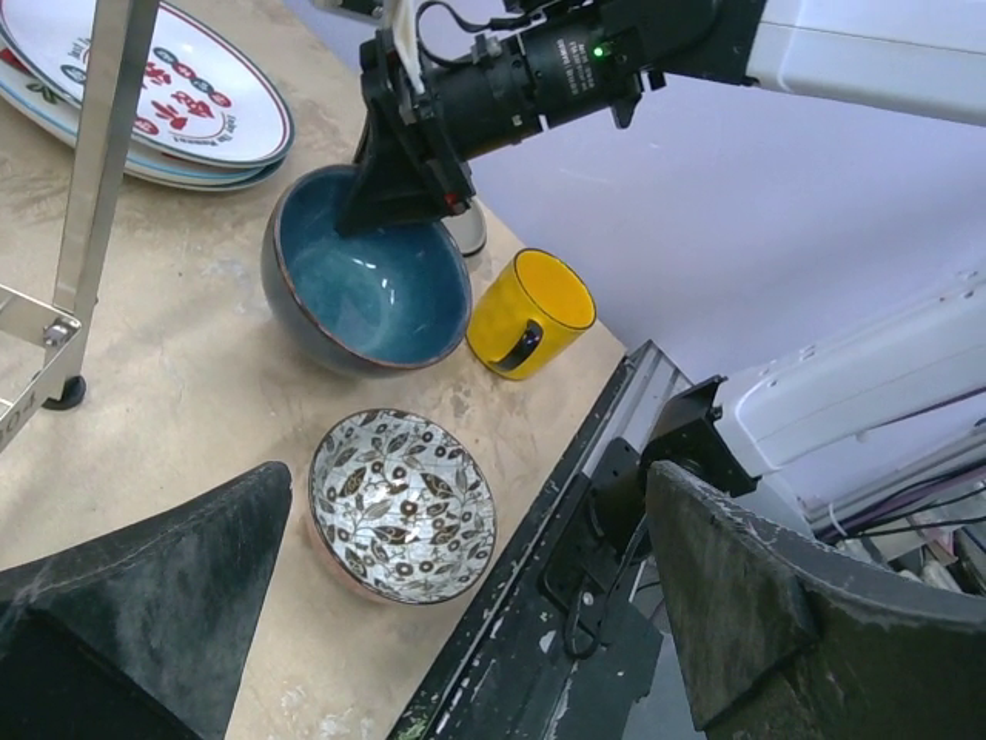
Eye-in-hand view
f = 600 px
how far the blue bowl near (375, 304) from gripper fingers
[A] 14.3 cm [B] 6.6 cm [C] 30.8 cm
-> [C]
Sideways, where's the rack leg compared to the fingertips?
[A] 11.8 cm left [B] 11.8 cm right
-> [A]
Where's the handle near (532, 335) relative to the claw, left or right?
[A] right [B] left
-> [A]
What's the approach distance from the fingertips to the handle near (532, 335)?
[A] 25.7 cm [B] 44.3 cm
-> [A]
